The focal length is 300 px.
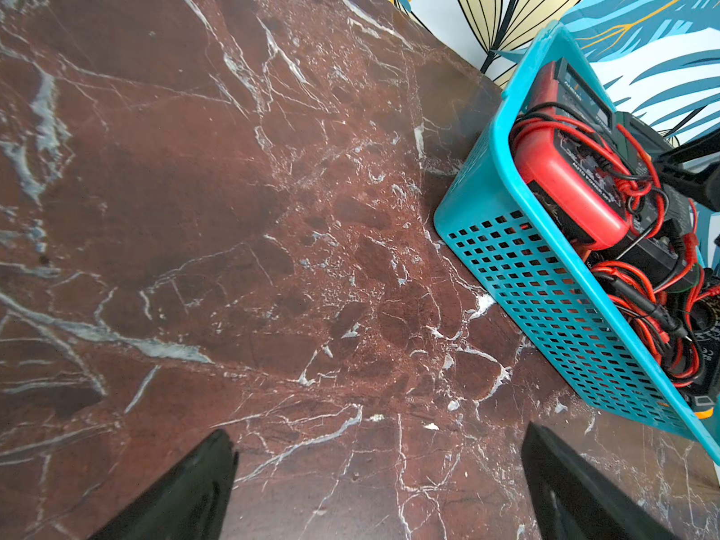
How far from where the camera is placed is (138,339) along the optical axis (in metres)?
0.16

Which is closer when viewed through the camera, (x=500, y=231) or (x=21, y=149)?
(x=21, y=149)

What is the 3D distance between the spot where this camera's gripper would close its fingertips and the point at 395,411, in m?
0.13

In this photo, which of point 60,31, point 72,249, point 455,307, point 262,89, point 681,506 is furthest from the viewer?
point 681,506

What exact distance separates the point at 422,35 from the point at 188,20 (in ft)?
0.85

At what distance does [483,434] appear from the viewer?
0.25 m

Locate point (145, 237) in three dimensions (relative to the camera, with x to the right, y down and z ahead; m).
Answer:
(-0.114, -0.016, 0.170)

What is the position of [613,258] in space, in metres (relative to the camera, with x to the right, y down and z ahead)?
(0.185, -0.008, 0.209)

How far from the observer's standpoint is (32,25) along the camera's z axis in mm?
169

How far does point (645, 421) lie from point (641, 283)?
156mm

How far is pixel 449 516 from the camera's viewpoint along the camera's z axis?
21.6 centimetres

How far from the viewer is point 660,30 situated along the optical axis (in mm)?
376

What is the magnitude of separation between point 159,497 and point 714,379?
0.36m

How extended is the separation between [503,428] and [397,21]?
0.41 meters

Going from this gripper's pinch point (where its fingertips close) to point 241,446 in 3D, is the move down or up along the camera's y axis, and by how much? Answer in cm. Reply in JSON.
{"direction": "down", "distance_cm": 3.8}

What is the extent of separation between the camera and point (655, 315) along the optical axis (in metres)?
0.21

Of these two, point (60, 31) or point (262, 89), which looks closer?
point (60, 31)

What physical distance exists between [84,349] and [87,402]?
2.2 centimetres

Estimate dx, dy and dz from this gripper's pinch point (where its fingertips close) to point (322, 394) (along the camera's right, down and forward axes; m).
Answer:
(-0.030, 0.024, 0.099)

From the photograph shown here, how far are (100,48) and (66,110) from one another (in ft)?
0.14

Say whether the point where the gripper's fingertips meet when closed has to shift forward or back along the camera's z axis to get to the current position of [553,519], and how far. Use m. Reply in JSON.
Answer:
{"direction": "back", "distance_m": 0.017}

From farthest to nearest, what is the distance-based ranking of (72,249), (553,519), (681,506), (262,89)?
(681,506) > (262,89) > (72,249) > (553,519)

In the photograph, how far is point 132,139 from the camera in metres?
0.18

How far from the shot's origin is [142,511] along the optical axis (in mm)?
67

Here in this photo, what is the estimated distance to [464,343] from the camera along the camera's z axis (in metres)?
0.27

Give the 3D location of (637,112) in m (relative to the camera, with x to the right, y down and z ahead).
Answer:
(0.482, -0.256, 0.492)

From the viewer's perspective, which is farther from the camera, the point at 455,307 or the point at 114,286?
the point at 455,307
